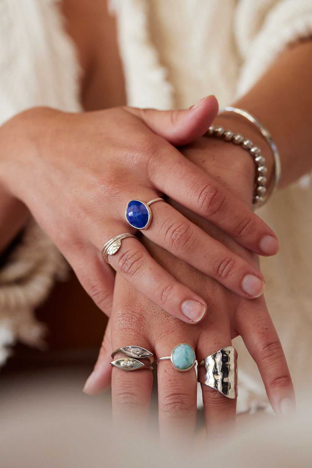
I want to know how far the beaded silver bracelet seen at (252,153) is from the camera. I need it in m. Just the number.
0.254
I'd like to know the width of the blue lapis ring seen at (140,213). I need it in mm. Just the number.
16
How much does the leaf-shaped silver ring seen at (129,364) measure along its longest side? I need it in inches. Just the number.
0.7
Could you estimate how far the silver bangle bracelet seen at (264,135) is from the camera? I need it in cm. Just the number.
26.6
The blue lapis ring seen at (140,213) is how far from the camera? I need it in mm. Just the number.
224
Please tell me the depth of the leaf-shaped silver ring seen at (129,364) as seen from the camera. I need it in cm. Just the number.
21.0
